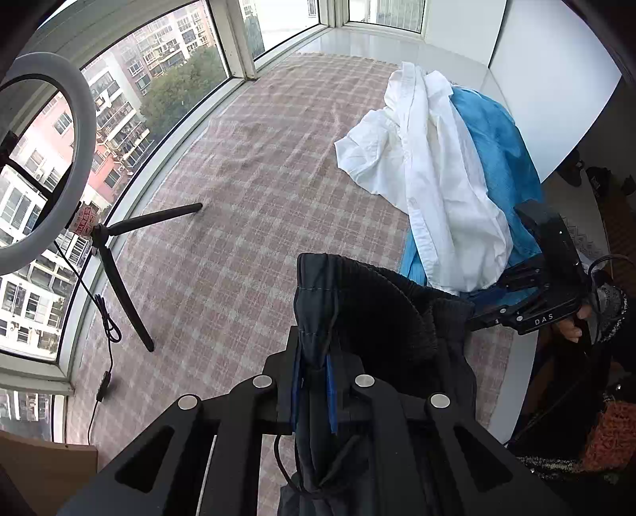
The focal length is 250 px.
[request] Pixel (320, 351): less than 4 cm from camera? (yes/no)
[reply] no
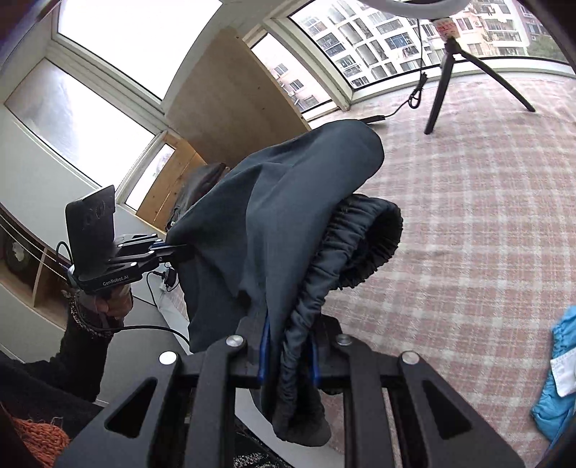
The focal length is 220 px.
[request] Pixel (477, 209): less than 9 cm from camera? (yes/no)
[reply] no
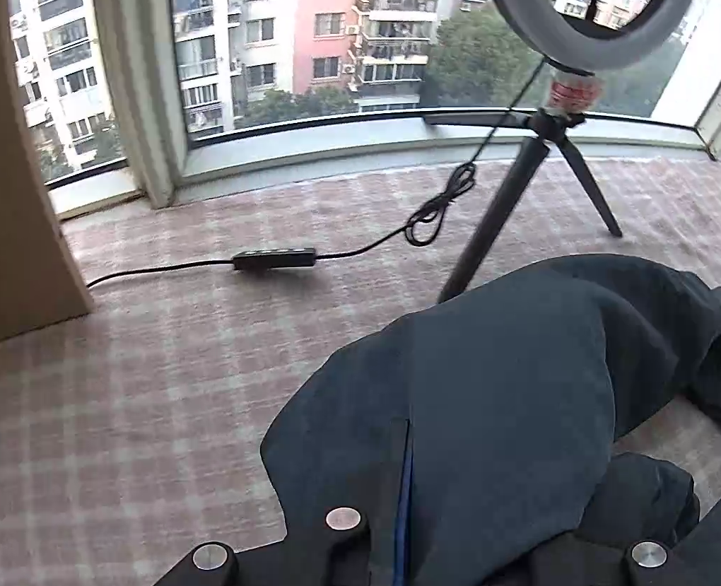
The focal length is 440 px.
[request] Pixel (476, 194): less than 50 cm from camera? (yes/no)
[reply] yes
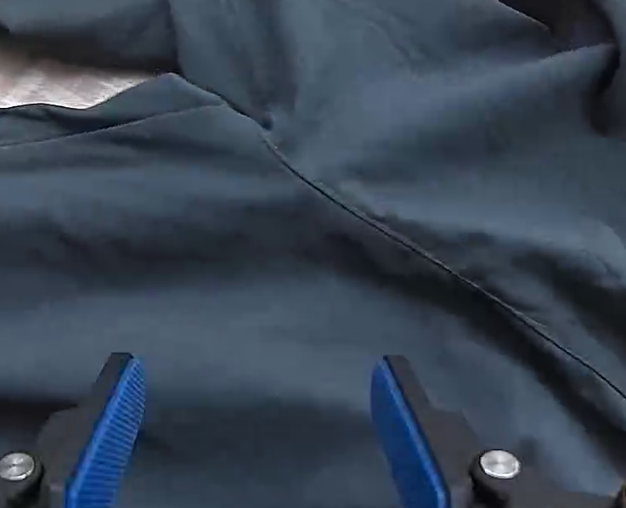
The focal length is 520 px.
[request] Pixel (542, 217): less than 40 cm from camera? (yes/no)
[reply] yes
